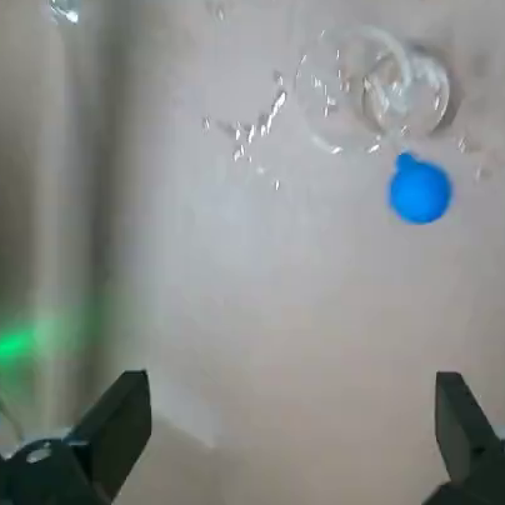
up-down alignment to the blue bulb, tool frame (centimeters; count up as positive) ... 5
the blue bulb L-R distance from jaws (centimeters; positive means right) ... 6
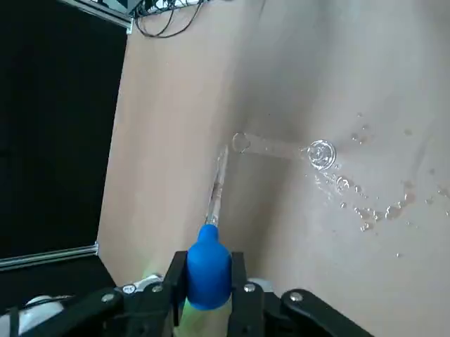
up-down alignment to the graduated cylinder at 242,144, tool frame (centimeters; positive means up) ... 6
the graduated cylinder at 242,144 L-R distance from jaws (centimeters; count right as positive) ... 3
